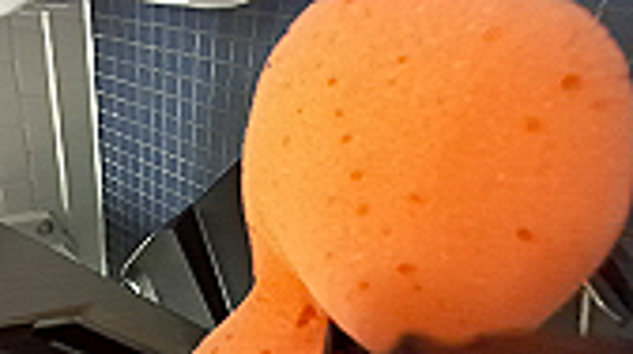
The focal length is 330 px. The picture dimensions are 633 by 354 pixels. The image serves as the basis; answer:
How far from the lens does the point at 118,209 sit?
1060 mm

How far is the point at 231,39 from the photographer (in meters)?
0.666

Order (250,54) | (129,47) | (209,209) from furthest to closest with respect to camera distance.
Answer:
(129,47), (250,54), (209,209)

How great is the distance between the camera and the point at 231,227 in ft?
1.557

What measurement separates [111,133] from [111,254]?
1.491 feet

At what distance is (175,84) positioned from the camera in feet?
2.562

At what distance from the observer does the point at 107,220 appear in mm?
1116

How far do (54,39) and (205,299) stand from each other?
0.839 m

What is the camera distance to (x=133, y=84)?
860mm

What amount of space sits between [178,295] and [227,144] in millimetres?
349

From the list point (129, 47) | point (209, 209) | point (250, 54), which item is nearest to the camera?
point (209, 209)

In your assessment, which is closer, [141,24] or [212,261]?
[212,261]

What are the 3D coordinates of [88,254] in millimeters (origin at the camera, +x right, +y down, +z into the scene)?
(-761, 258, 1137)

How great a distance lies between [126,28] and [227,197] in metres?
0.634

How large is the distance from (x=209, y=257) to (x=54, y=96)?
0.767 m

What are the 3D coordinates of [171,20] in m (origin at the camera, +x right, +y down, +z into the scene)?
(-0.305, -0.357, 0.734)

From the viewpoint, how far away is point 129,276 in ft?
1.885

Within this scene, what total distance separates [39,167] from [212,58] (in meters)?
0.645

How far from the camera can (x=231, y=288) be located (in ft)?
1.656

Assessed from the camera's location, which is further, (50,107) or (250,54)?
(50,107)

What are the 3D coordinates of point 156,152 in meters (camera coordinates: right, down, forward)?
(-0.407, -0.074, 0.884)

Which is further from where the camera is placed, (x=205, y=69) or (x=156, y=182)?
(x=156, y=182)

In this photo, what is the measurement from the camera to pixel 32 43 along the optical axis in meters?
0.832
